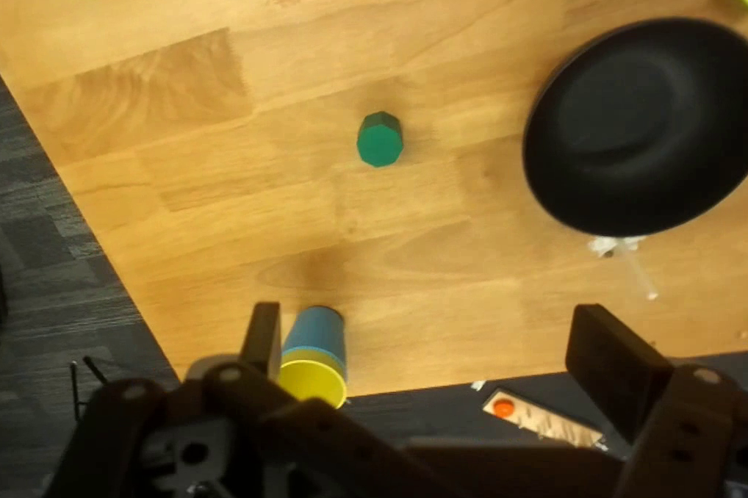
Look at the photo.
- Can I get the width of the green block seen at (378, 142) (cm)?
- About 3.9 centimeters, judging by the image.
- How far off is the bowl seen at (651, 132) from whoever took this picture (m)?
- Maybe 0.463 meters.
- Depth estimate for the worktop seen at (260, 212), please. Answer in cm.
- The worktop seen at (260, 212) sits about 56.3 centimeters away.
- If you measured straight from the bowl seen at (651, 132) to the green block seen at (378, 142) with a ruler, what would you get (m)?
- 0.234 meters
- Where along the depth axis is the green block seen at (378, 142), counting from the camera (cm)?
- Roughly 45.9 centimeters.
